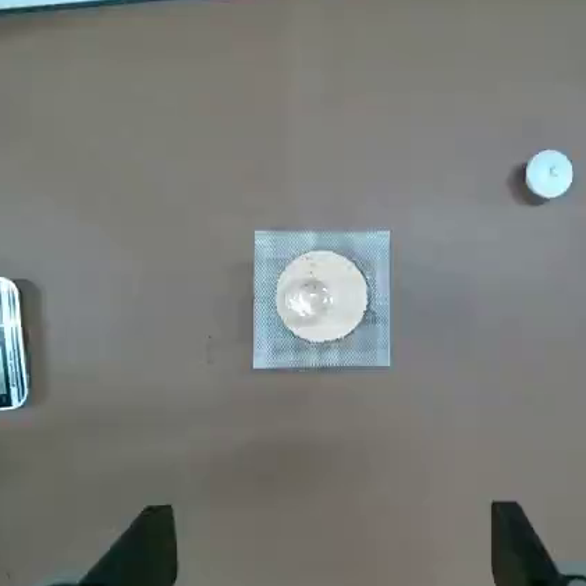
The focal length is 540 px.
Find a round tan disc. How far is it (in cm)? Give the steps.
Position in the image: (320, 287)
Endpoints: (276, 296), (366, 296)
Apparent size = 366 - 276 = 90 px
Physical size ≈ 8.2 cm
Distance = focal length * physical size / apparent size = 540 * 8.2 / 90 = 49.2 cm
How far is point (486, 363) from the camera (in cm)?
62.2
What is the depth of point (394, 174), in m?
0.619
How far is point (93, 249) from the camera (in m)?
0.617
